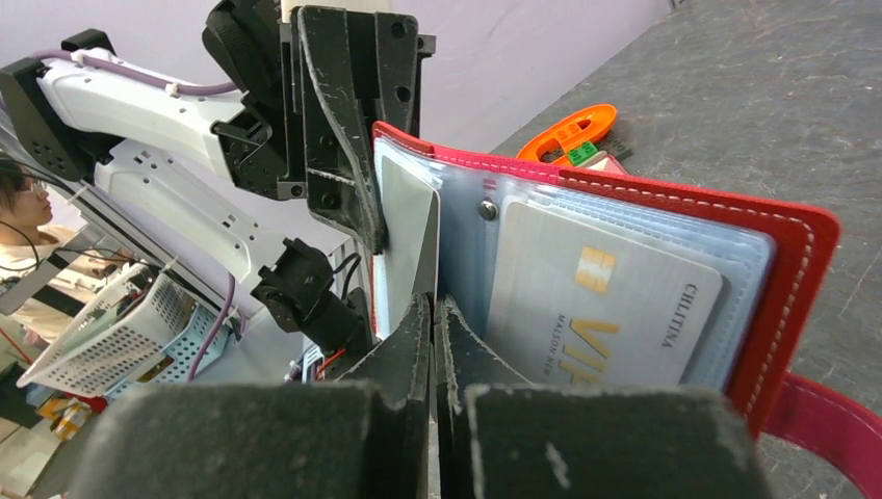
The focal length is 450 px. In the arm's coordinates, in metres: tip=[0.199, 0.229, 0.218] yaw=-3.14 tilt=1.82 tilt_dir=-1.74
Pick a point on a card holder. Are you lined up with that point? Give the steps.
Card holder: at (800, 228)
Going straight down, the gripper lands at: (434, 301)
Error right in the image ~ 0.089 m
Error up in the image ~ -0.039 m (measured parallel to the ground, though from here the point appears above the landing spot)
Image right, in the arm's axes = (cos(yaw), sin(yaw)) = (cos(-3.14), sin(-3.14)) = (-1.000, -0.002)
Image up, in the arm's axes = (-sin(yaw), cos(yaw)) = (0.002, -1.000)
Move = error right * image right + error up * image up = 0.089 * (-1.000, -0.002) + (-0.039) * (0.002, -1.000) = (-0.089, 0.039) m
Goal = tip + move = (0.199, 0.229) + (-0.089, 0.039) = (0.110, 0.268) m
Length of the move = sqrt((-0.089)**2 + 0.039**2) = 0.097 m
Lined up (within 0.02 m)? 0.097 >= 0.02, so no
